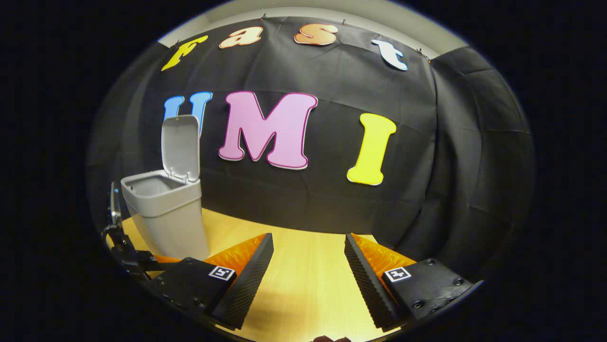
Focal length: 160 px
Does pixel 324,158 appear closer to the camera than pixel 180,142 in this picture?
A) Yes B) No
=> B
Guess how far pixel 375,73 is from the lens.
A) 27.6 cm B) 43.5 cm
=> B
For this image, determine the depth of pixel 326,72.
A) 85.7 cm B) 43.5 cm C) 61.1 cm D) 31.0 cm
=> B
